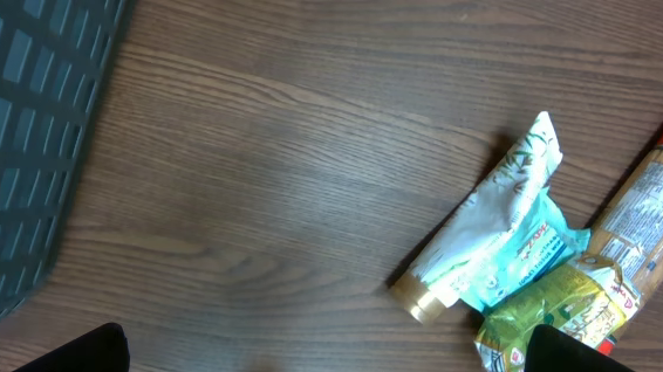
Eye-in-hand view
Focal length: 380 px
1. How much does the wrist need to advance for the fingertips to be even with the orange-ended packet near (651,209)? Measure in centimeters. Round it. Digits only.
25
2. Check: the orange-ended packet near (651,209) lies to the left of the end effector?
Nope.
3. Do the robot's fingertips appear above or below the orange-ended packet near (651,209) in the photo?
Below.
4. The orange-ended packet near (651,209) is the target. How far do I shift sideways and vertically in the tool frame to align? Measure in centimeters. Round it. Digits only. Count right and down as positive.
(31, 8)
